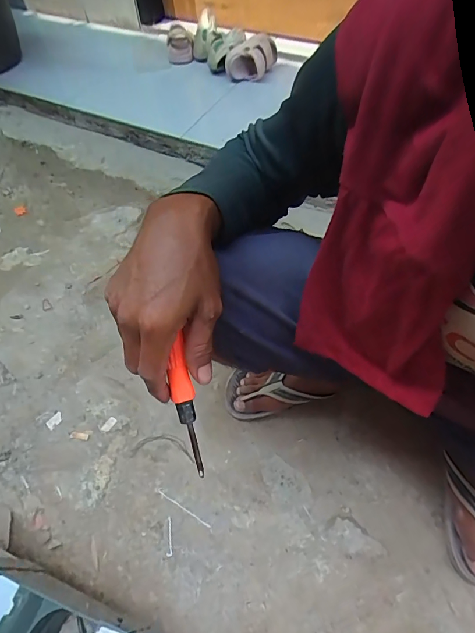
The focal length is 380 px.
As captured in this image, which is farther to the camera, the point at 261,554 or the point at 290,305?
the point at 261,554

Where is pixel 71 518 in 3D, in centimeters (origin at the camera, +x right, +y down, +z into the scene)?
(-25.6, 31.2, 58.7)

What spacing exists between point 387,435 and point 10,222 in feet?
3.333

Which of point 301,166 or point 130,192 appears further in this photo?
point 130,192

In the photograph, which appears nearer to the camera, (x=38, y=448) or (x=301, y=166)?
(x=301, y=166)

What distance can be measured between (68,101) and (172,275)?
111.1cm

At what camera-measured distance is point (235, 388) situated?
2.247 feet

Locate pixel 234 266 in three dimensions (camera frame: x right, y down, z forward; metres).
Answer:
(-0.002, -0.046, 0.349)

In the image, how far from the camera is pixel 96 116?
1.094 metres

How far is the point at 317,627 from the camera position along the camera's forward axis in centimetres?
51.4

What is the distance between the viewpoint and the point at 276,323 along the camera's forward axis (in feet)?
1.250

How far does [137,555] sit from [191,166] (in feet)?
2.768

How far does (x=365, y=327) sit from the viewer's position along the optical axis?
0.344 meters

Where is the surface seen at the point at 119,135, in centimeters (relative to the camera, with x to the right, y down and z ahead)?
(-33.3, -51.2, 108.8)

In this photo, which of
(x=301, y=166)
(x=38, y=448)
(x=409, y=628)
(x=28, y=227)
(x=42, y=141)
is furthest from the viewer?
(x=42, y=141)

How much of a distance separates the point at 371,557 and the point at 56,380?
0.608 metres

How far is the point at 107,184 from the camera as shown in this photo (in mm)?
1015

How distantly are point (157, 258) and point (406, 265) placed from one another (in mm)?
173

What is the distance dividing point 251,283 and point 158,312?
4.68 inches

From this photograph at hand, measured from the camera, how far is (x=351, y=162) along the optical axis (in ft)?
0.884

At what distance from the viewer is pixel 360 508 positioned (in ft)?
1.961

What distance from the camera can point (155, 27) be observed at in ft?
3.965

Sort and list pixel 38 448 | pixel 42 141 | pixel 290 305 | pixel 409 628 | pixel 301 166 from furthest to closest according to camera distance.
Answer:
pixel 42 141
pixel 38 448
pixel 409 628
pixel 290 305
pixel 301 166
